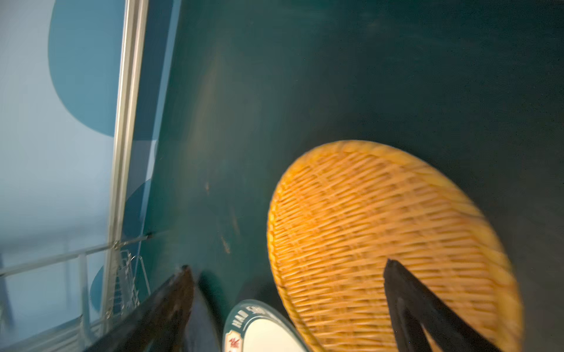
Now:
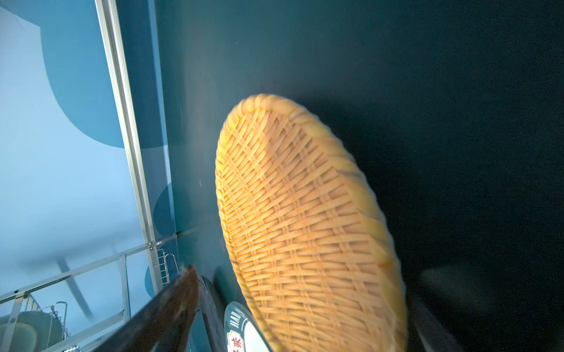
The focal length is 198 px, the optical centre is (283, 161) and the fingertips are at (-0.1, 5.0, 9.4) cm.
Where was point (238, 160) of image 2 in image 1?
[307, 188]
